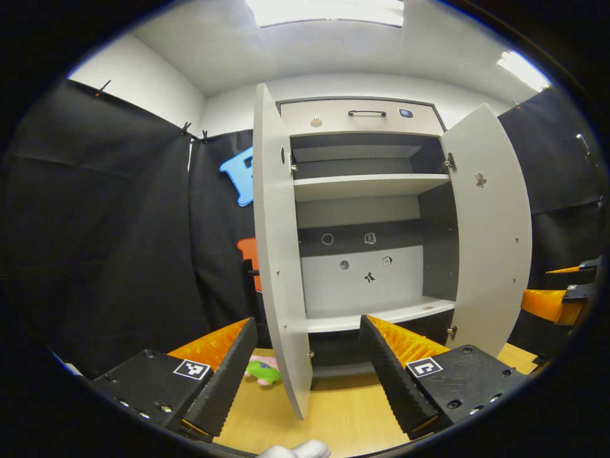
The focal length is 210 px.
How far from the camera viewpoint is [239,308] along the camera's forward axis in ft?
2.991

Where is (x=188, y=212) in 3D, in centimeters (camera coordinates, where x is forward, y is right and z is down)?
(91.9, -59.8, -10.0)

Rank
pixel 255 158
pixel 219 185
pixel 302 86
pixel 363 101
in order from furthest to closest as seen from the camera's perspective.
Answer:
pixel 302 86 → pixel 219 185 → pixel 363 101 → pixel 255 158

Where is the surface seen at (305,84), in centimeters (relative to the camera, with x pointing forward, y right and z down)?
(129.9, -0.4, -136.7)

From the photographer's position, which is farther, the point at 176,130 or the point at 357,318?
the point at 176,130

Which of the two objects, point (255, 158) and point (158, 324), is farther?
point (158, 324)

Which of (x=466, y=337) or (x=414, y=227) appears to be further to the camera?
(x=414, y=227)

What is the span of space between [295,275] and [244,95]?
67.87 inches

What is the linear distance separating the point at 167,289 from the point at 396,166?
3.739ft

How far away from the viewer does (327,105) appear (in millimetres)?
504

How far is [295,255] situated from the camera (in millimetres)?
442

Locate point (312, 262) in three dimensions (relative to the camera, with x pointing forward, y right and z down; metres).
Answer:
(0.772, 0.030, 0.146)

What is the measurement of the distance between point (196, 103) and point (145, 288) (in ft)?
5.392

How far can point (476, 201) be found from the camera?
367 millimetres

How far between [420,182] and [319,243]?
0.439 metres

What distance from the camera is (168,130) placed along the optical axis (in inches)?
29.82

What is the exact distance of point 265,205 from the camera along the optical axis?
253mm

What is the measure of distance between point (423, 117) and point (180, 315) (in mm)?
1295

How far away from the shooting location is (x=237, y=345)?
3.94 inches

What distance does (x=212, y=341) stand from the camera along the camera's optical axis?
10.1cm

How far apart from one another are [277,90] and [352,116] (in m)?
1.287

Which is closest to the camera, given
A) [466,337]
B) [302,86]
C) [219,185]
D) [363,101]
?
[466,337]

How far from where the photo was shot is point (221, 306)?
2.967 ft
